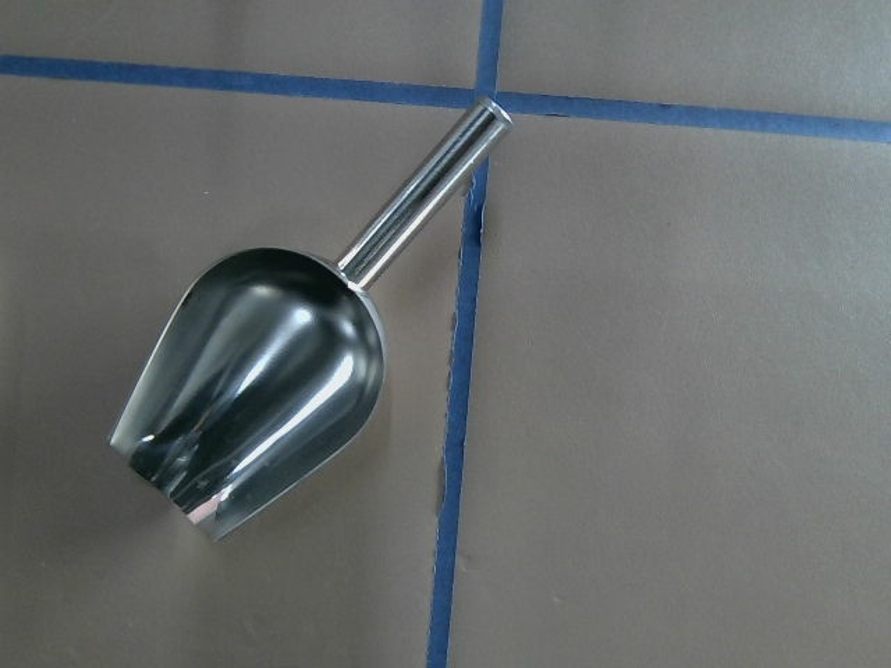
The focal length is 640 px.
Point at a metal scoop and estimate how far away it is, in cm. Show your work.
Pixel: (261, 379)
Edge pixels: (159, 489), (498, 107)
Span in pixels = √((498 - 159)² + (489 - 107)²) = 511 px
Physical span ≈ 23.3 cm
Distance = focal length × physical span / span in pixels = 640 × 23.3 / 511 = 29.2 cm
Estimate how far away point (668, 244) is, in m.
0.319
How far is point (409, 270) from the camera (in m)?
0.320
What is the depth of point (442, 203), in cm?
27.3
